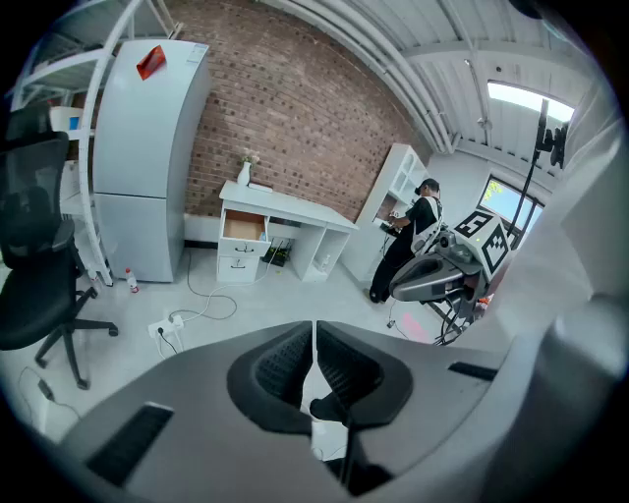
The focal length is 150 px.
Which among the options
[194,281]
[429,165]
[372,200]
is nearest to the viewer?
[194,281]

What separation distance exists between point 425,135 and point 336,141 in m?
2.109

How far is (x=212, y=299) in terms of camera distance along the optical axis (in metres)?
1.042

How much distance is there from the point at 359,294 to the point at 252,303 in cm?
133.6

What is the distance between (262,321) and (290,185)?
1.409 m

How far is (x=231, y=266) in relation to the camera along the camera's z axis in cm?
117.1

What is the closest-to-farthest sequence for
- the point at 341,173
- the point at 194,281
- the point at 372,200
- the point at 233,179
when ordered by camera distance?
the point at 194,281 → the point at 233,179 → the point at 341,173 → the point at 372,200

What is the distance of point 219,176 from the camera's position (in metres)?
1.206

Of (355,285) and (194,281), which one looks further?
(355,285)

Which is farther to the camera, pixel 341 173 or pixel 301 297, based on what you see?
pixel 341 173

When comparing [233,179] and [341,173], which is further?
[341,173]

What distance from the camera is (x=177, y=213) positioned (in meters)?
0.952

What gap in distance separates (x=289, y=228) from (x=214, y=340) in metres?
1.323

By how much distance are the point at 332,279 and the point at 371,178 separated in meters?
1.628

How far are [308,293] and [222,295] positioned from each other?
2.751 ft

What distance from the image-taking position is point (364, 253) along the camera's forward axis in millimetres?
2167

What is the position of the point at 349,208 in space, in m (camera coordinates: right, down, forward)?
(0.545, -0.638, 2.221)

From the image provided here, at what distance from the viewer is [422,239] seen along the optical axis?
4.196ft

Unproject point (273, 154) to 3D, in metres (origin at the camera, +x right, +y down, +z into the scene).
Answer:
(-0.406, -0.964, 1.330)

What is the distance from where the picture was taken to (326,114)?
1.296 m

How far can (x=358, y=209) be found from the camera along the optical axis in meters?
2.324

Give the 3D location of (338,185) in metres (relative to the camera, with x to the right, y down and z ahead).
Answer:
(0.329, -0.871, 1.892)

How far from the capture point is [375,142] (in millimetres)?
1761
